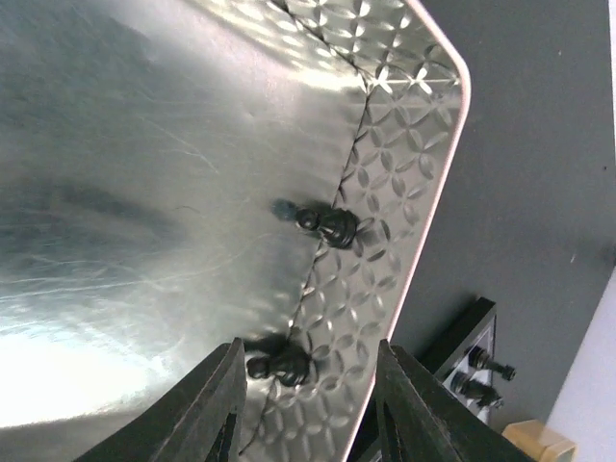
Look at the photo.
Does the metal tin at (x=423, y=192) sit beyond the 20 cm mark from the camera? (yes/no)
no

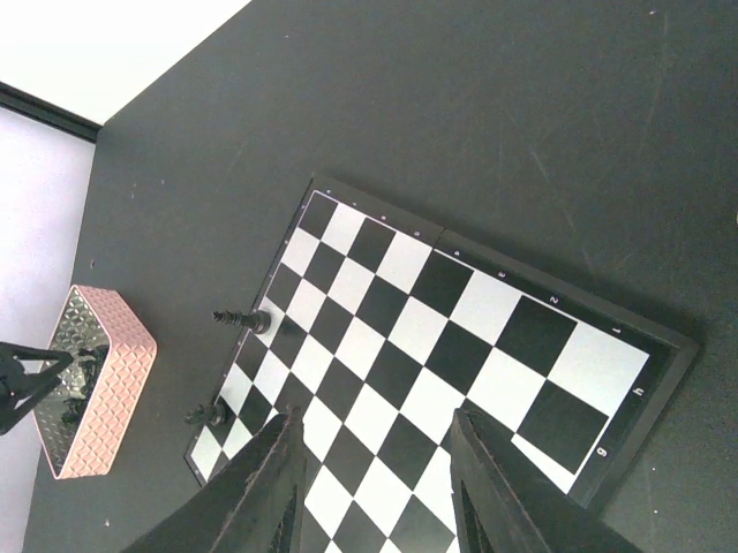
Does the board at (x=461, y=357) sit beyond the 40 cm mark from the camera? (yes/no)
no

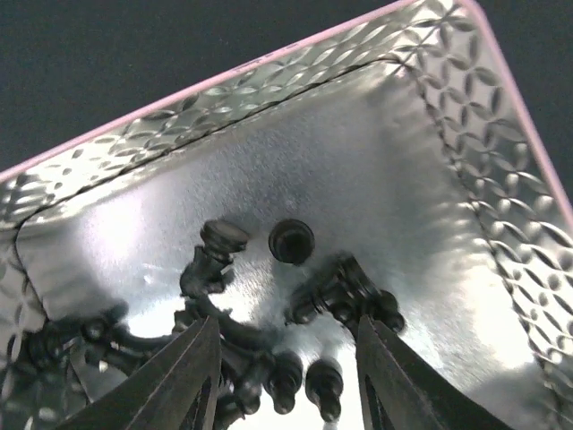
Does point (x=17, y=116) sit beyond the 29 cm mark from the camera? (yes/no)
no

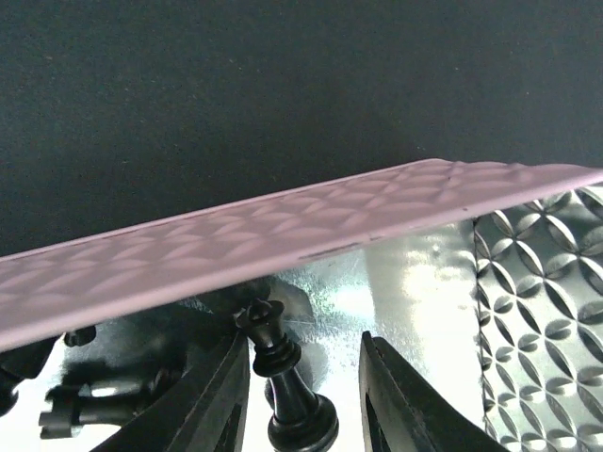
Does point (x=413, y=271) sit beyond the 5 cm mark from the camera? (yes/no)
yes

